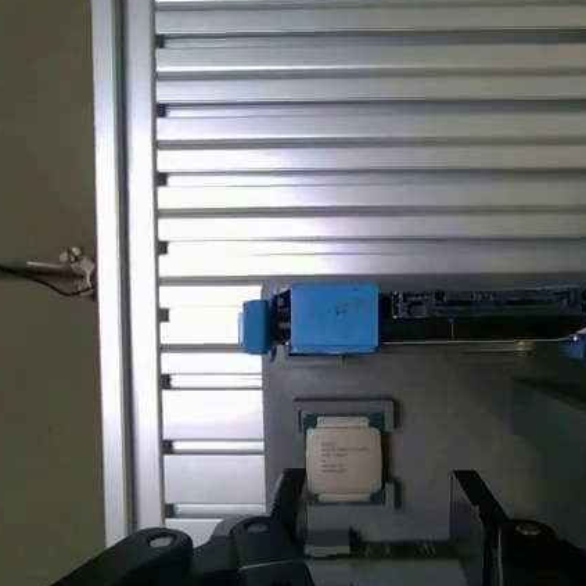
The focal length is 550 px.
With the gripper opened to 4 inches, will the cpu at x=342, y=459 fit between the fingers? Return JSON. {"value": true}
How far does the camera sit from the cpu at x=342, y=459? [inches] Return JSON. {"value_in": 11.8}
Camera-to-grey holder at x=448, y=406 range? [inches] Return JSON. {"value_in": 12.3}
